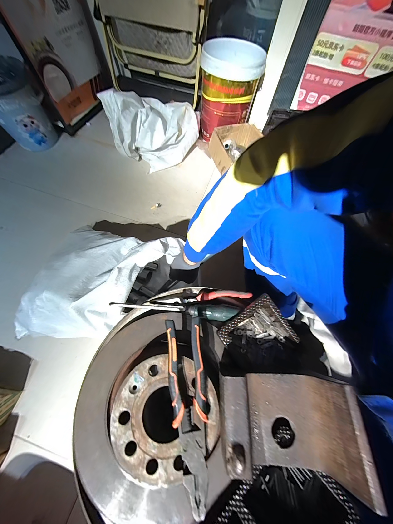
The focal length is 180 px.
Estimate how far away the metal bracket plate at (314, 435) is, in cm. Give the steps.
Opposite edges: (220, 375), (387, 514)
Real size parallel to the image plane: about 26.0 cm
Apparent size = sqrt((387 - 220)^2 + (514 - 375)^2) = 217 px
Distance = focal length * real size / apparent size = 180 * 26.0 / 217 = 21.6 cm
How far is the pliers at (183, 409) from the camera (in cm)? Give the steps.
Opposite edges: (168, 319), (202, 520)
Real size parallel to the image plane: about 27.8 cm
Apparent size = sqrt((202 - 168)^2 + (520 - 319)^2) = 204 px
Distance = focal length * real size / apparent size = 180 * 27.8 / 204 = 24.5 cm
